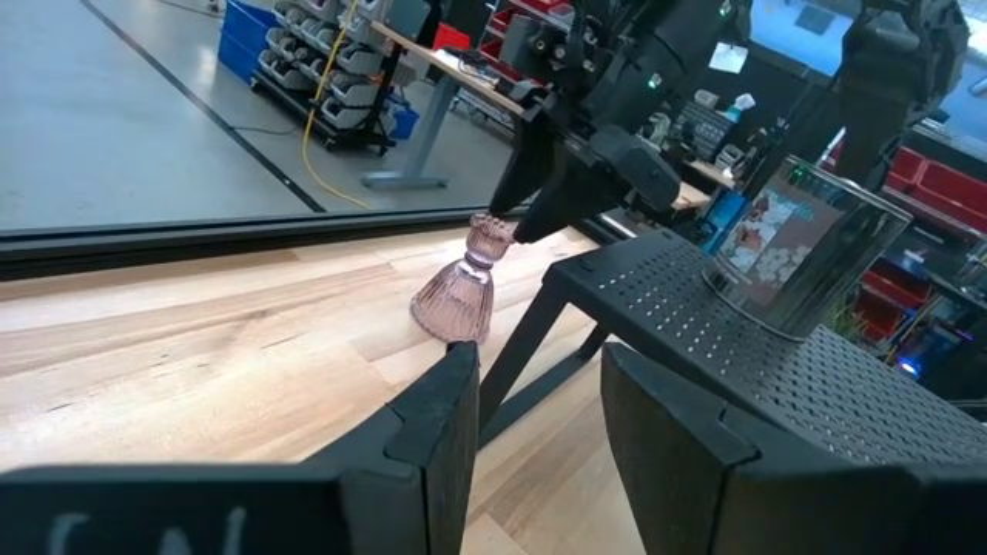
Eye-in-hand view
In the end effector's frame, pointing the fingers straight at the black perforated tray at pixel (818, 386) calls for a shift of 6.0 inches to the right and 3.1 inches down.
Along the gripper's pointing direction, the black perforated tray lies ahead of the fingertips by 4.8 inches.
